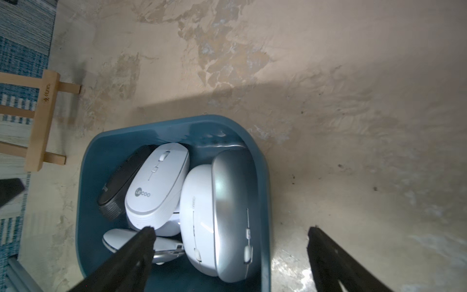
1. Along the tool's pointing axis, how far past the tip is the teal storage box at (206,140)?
Close to 11.4 centimeters.
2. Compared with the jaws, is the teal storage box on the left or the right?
Left, I think.
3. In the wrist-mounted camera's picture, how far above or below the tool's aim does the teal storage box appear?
Target offset 0.4 centimeters up.
